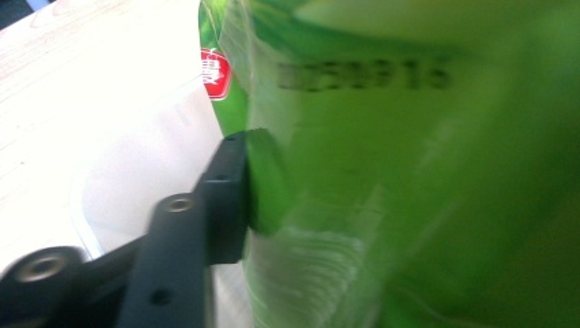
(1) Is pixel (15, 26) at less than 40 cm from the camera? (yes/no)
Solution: yes
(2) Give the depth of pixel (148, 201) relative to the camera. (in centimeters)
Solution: 18.6 cm
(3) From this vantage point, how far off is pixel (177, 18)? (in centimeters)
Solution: 25.3 cm
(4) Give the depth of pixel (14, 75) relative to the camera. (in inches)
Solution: 9.0 in
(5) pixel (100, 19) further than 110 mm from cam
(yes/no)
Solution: yes
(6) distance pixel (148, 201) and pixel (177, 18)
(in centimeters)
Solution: 16.3 cm
